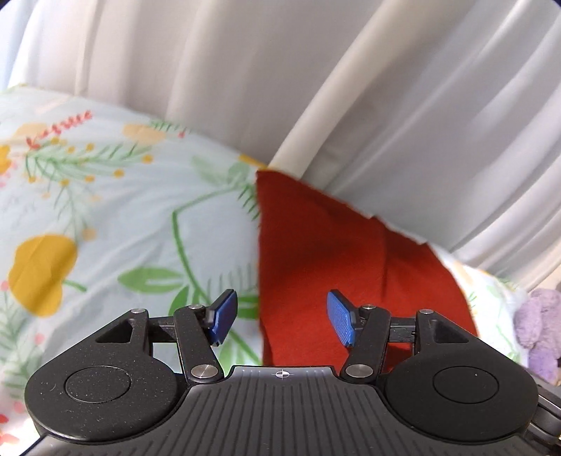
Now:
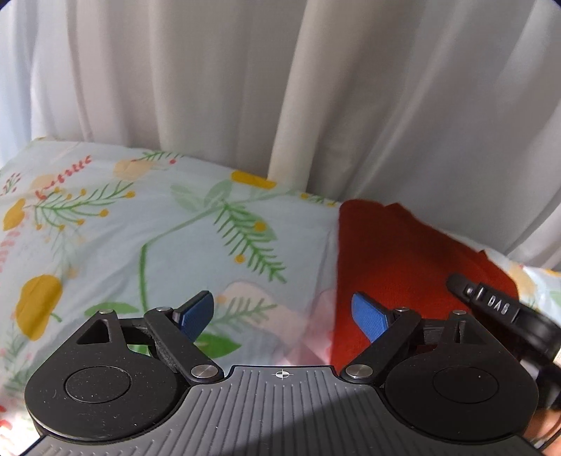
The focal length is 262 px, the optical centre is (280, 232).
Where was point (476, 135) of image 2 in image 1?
[440, 161]
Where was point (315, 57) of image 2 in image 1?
[349, 78]
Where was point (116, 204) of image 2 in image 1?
[132, 166]
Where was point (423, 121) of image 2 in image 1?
[404, 143]
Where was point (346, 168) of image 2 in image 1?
[334, 169]
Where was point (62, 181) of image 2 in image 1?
[58, 132]
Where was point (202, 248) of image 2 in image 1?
[231, 220]
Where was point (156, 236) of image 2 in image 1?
[184, 204]
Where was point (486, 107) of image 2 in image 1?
[453, 141]
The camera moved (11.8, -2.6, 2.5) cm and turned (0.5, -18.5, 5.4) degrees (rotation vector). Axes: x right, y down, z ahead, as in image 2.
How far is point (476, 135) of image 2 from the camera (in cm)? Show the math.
Same point in image 1: (440, 161)
Lens distortion: too large to triangulate
Estimated depth ≈ 25.9 cm
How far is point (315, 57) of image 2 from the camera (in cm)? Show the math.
Same point in image 1: (349, 78)
Lens distortion: too large to triangulate
Estimated depth ≈ 21.9 cm
